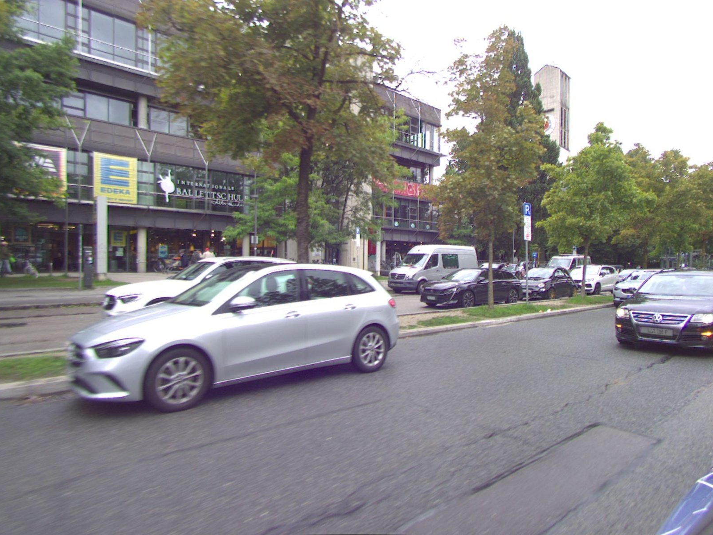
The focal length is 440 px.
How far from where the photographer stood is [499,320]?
1222cm

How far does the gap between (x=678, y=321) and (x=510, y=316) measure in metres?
5.36

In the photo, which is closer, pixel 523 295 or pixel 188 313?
pixel 188 313

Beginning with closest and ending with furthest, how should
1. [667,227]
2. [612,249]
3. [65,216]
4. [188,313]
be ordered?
1. [188,313]
2. [667,227]
3. [65,216]
4. [612,249]

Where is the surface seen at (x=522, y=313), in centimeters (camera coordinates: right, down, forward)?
(505, 134, 1344)

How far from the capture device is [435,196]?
13.8m

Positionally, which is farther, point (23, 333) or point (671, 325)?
point (23, 333)

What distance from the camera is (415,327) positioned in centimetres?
1037

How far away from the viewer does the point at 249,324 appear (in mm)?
5204

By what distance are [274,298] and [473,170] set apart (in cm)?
935

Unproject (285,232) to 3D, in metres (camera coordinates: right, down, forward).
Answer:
(-4.42, -2.10, 27.77)

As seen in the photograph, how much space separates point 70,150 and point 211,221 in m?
9.70

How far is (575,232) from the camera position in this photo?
17822 millimetres

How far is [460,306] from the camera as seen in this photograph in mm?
15791

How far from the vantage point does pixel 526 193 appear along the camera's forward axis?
43.2 metres

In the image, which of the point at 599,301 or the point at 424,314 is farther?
the point at 599,301

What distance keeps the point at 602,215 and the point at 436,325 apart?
1081 cm

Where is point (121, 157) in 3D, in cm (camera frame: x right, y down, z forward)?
(-1497, -672, 2811)

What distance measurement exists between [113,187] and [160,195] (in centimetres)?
360

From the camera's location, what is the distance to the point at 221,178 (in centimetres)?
3878

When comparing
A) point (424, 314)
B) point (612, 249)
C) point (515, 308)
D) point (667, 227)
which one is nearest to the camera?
point (424, 314)

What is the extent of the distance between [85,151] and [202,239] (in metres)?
14.5

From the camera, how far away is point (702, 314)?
7449 millimetres
